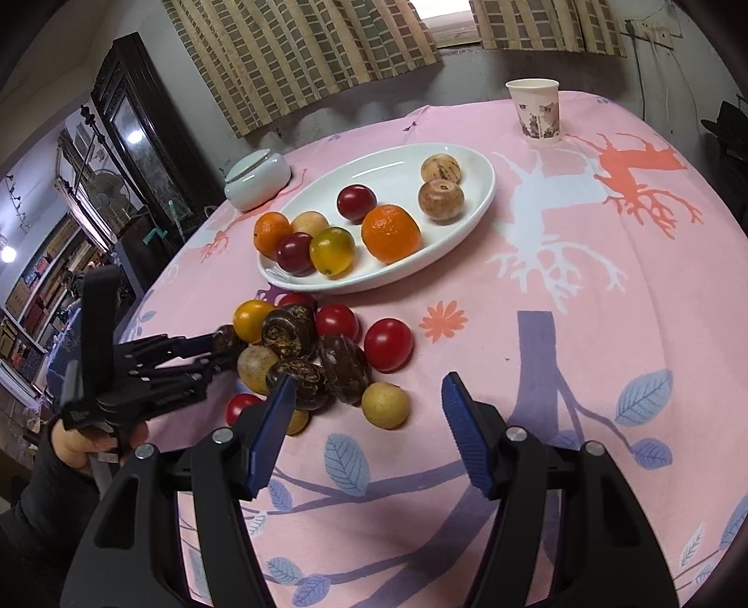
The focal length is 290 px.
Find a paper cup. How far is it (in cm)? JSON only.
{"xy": [533, 96], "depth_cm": 23.1}
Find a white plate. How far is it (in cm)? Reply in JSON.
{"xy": [391, 171], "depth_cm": 34.0}
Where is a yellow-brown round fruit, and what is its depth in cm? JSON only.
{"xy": [255, 359], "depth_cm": 18.4}
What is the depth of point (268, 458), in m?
0.080
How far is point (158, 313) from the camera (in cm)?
38.8
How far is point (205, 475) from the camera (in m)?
0.056
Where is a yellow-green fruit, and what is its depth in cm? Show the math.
Position in the image: (385, 404)
Endpoints: (361, 398), (409, 413)
Span in pixels = √((409 − 361)² + (413 − 398)²) = 50 px
True span ≈ 2.7 cm
Distance from the camera = focal length × true span / span in pixels = 290 × 2.7 / 50 = 15.7 cm
